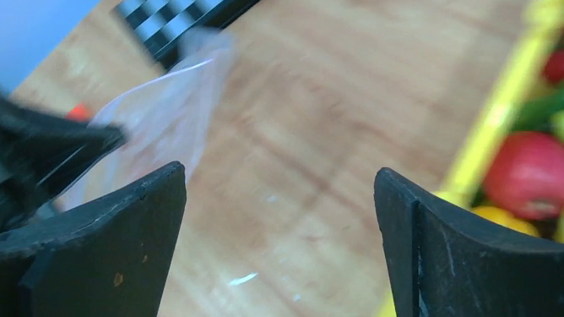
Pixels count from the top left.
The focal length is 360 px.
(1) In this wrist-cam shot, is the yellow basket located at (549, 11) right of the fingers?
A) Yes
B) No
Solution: A)
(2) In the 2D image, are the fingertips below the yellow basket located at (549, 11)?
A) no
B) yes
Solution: B)
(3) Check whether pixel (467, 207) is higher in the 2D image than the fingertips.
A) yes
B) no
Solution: B)
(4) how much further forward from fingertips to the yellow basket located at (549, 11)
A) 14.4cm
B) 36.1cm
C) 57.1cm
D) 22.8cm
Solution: A)
